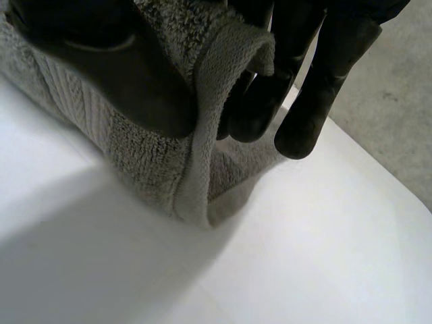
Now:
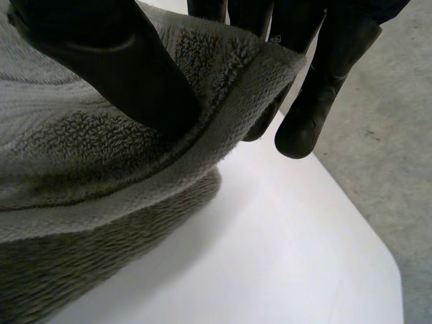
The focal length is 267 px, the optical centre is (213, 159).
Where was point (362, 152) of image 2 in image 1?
[382, 114]
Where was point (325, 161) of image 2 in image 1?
[347, 129]
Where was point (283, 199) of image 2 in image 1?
[330, 165]
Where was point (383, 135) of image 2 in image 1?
[400, 94]
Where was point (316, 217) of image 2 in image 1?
[359, 178]
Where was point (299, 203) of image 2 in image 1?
[342, 167]
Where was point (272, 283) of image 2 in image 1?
[352, 235]
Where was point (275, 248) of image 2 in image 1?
[343, 206]
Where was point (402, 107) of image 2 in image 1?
[415, 65]
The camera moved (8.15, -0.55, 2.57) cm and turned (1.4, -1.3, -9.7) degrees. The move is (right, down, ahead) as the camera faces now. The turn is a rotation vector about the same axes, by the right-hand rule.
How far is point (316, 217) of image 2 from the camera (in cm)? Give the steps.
In image 1: (359, 178)
Lens distortion: small
Without the rotation = (359, 178) rotated by (-1.4, 1.3, 9.7) degrees = (361, 210)
Parallax in x = 361 - 316 = 45 px
Pixels from centre = 361 - 213 = 148 px
Depth = (focal length · move right - pixels from centre · move ahead) / parallax = (267 · 8.15 - 148 · 2.57) / 45 = (2176.05 - 380.36) / 45 = 1795.69 / 45 = 39.9 cm
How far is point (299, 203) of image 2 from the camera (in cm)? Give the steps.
In image 1: (342, 167)
Lens distortion: small
Without the rotation = (342, 167) rotated by (-1.4, 1.3, 9.7) degrees = (346, 196)
Parallax in x = 346 - 299 = 47 px
Pixels from centre = 346 - 213 = 133 px
Depth = (focal length · move right - pixels from centre · move ahead) / parallax = (267 · 8.15 - 133 · 2.57) / 47 = (2176.05 - 341.81) / 47 = 1834.24 / 47 = 39.0 cm
